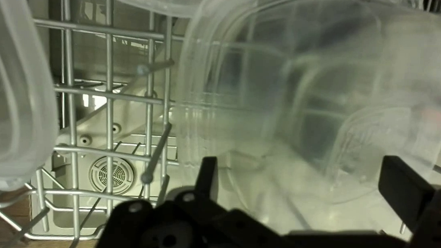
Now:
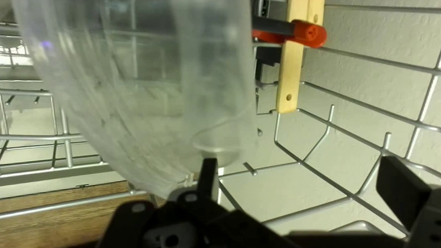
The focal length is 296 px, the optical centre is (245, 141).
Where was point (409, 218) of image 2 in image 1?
on the gripper
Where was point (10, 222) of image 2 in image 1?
out of view
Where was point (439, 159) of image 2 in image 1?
out of view
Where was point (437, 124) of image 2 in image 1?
out of view
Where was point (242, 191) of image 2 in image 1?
out of view
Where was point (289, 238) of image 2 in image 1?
on the gripper
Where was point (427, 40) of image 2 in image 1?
out of view
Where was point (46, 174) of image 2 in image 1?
hidden
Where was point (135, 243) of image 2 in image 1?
on the gripper
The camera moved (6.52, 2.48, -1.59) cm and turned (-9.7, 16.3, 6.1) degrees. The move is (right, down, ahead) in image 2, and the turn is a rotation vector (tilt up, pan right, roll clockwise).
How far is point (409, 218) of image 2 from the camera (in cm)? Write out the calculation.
Same point in image 1: it moves with the camera, so can't triangulate
Depth ≈ 13.2 cm
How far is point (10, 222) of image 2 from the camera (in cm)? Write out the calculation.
Same point in image 1: out of view, so can't triangulate
Depth ≈ 76.0 cm
